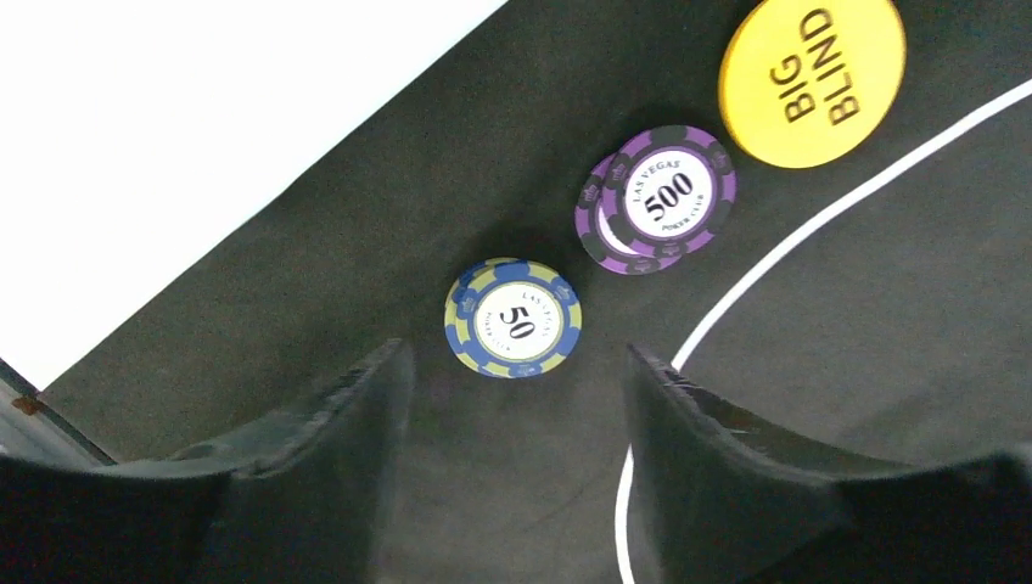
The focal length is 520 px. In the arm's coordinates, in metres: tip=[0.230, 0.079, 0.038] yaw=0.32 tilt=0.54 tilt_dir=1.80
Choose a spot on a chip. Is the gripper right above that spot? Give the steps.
Chip: at (672, 183)
Going straight down, the gripper lands at: (508, 329)
Error right in the image ≈ 0.049 m
Error up in the image ≈ 0.046 m
Image right, in the arm's axes = (cos(yaw), sin(yaw)) = (cos(0.32), sin(0.32)) = (0.949, 0.315)
Image up, in the arm's axes = (-sin(yaw), cos(yaw)) = (-0.315, 0.949)
Move = error right · image right + error up · image up = 0.049 · (0.949, 0.315) + 0.046 · (-0.315, 0.949) = (0.032, 0.059) m
Goal = tip + move = (0.230, 0.079) + (0.032, 0.059) = (0.262, 0.138) m
Distance to move = √(0.032² + 0.059²) = 0.067 m
Lined up (within 0.02 m)? 0.067 ≥ 0.02, so no
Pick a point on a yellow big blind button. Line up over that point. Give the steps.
Yellow big blind button: at (814, 57)
Going straight down, the gripper lands at: (508, 329)
Error right in the image ≈ 0.086 m
Error up in the image ≈ 0.080 m
Image right, in the arm's axes = (cos(yaw), sin(yaw)) = (cos(0.32), sin(0.32)) = (0.949, 0.315)
Image up, in the arm's axes = (-sin(yaw), cos(yaw)) = (-0.315, 0.949)
Move = error right · image right + error up · image up = 0.086 · (0.949, 0.315) + 0.080 · (-0.315, 0.949) = (0.056, 0.103) m
Goal = tip + move = (0.230, 0.079) + (0.056, 0.103) = (0.286, 0.182) m
Distance to move = √(0.056² + 0.103²) = 0.117 m
Lined up before the move (within 0.02 m)? 0.117 ≥ 0.02, so no
